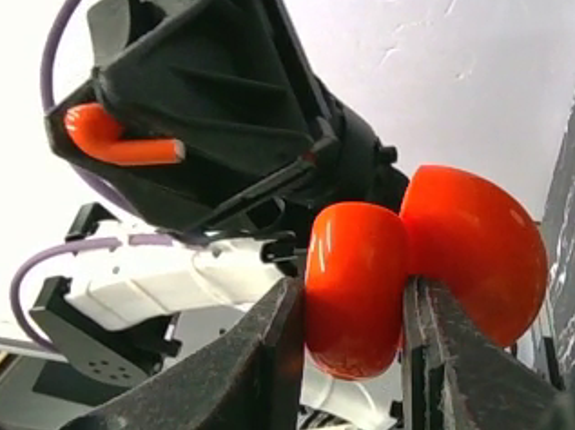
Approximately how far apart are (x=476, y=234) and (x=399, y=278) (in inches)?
0.71

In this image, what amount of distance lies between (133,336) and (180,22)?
0.34 metres

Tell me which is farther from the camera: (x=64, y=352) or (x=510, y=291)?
(x=64, y=352)

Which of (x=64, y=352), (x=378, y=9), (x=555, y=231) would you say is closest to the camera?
(x=64, y=352)

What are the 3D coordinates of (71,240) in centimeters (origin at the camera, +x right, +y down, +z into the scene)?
(-14.8, 1.8, 52.3)

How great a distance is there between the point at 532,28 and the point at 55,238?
0.68 m

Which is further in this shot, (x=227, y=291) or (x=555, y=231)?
(x=555, y=231)

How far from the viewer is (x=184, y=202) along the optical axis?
0.25 meters

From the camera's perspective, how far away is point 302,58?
27.9 cm

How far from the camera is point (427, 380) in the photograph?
9.4cm

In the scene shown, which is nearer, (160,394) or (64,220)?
(160,394)

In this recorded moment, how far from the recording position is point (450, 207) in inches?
5.49

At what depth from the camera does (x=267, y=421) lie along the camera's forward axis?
0.311 feet

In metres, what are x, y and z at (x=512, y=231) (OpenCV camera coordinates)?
(0.045, 0.003, 0.139)

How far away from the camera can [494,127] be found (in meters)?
0.80

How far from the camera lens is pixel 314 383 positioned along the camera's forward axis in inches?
22.78

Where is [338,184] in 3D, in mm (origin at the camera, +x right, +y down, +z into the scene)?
(25, -15, 349)

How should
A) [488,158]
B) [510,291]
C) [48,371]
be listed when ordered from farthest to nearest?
[48,371] > [488,158] > [510,291]

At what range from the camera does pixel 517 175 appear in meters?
0.82

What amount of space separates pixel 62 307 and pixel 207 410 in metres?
0.45

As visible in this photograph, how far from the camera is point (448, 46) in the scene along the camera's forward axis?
76.5cm

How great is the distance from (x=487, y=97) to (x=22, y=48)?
0.55m
